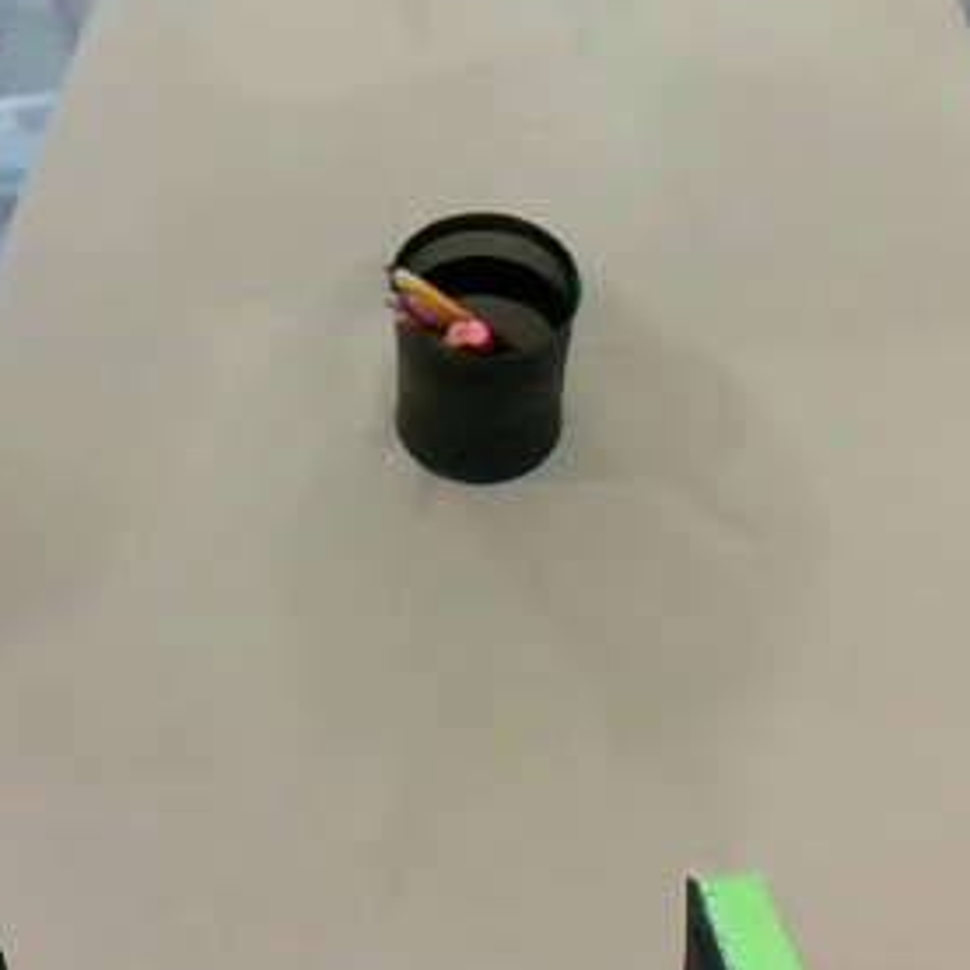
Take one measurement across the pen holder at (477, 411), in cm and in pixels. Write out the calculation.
Real span: about 12.3 cm
Edge pixels: (486, 215), (486, 481)
Apparent span = 481 - 215 = 266 px
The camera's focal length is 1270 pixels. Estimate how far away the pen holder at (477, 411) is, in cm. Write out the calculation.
Distance from the camera = focal length * real span / apparent span = 1270 * 12.3 / 266 = 58.7 cm
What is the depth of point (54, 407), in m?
0.64
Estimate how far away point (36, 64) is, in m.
2.18
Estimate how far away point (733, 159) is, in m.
0.69
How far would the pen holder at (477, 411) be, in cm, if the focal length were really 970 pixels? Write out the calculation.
Distance from the camera = focal length * real span / apparent span = 970 * 12.3 / 266 = 44.9 cm
